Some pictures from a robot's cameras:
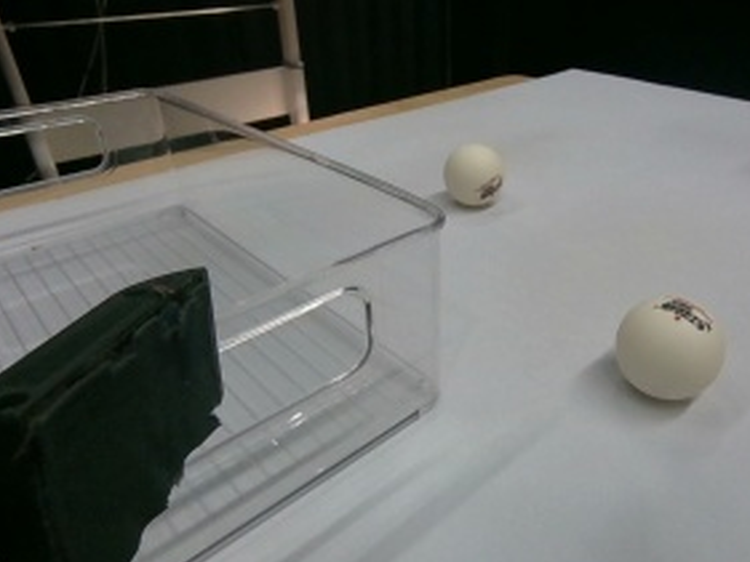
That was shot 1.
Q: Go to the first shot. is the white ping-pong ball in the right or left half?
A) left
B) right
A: B
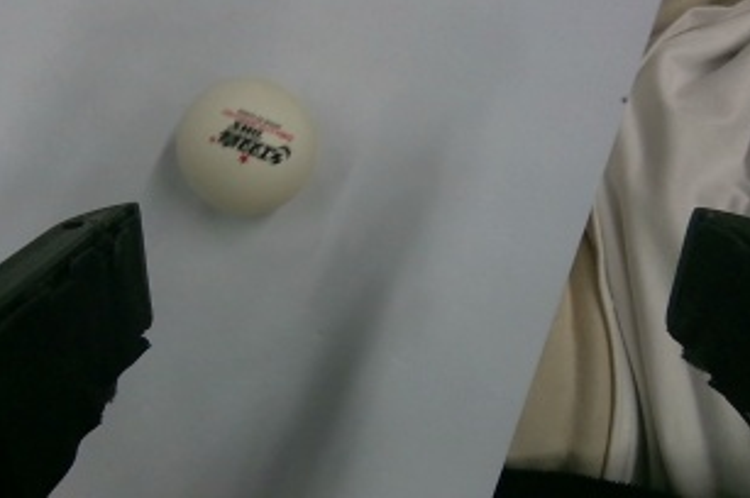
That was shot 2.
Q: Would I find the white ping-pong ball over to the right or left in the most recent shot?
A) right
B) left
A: B
